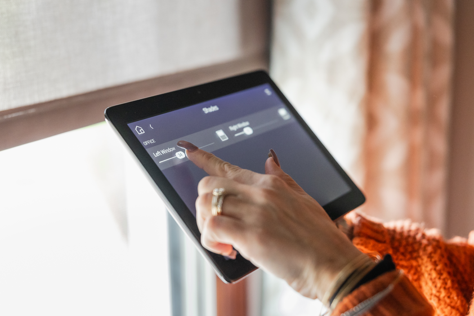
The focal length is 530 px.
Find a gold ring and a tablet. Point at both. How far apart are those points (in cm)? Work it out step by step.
Gold ring: at (218, 201), depth ~ 35.5 cm
Tablet: at (233, 141), depth ~ 44.3 cm
Gap across the image ~ 4.4 cm
Depth gap = 44.3 - 35.5 = 8.8 cm
Straight-line distance = sqrt(gap across the image**2 + depth gap**2) = sqrt(4.4**2 + 8.8**2) = 9.8 cm
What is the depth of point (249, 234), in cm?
35.0
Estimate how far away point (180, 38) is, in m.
0.546
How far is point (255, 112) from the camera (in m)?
0.472
